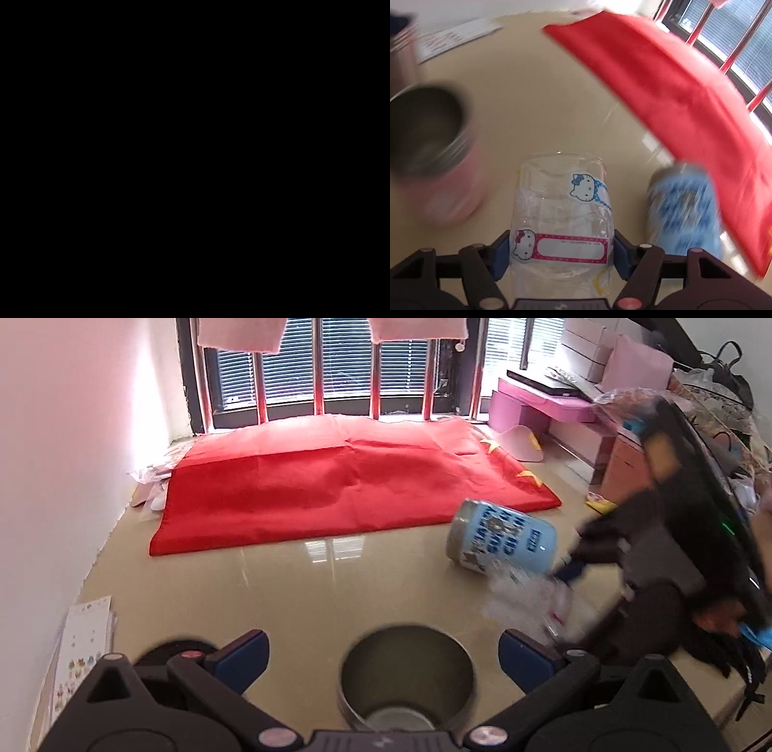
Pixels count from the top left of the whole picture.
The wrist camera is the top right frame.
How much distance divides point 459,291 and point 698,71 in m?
0.584

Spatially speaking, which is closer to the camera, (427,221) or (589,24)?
(427,221)

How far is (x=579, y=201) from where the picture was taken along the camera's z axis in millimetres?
115

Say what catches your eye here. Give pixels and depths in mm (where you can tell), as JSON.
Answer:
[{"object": "clear plastic cup", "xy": [561, 223]}, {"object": "tall steel tumbler", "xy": [394, 53], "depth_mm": 143}, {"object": "pink sleeve", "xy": [428, 148]}]

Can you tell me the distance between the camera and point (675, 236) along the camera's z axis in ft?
0.626

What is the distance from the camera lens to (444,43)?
14.02 inches

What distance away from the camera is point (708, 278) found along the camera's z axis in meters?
0.072

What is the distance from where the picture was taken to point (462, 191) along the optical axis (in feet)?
0.527

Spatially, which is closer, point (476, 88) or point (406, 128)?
point (406, 128)

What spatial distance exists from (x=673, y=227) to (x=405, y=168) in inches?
8.48

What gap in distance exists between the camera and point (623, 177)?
0.294 metres

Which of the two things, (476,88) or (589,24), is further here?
(589,24)

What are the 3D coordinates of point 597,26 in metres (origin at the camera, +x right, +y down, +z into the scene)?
(0.044, -0.305, 0.498)

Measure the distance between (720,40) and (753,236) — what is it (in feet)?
1.881

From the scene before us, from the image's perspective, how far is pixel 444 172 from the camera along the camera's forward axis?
0.126 meters

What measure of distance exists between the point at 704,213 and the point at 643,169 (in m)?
0.126

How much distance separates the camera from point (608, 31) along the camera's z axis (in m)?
0.489

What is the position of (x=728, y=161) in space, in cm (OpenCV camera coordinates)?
(27.6, 0.6, 37.6)
